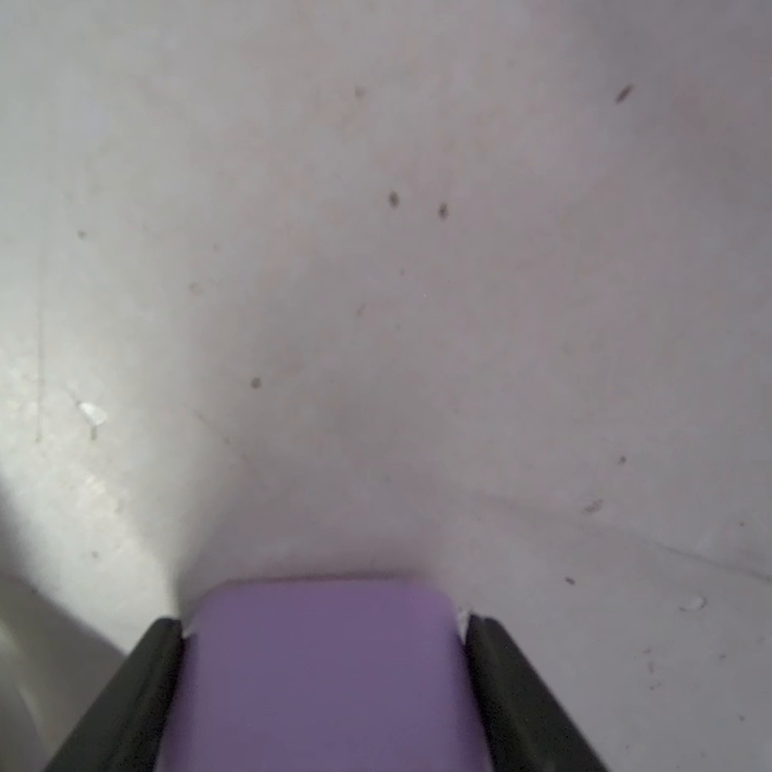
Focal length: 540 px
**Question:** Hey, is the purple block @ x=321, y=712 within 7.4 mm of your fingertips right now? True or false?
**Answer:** False.

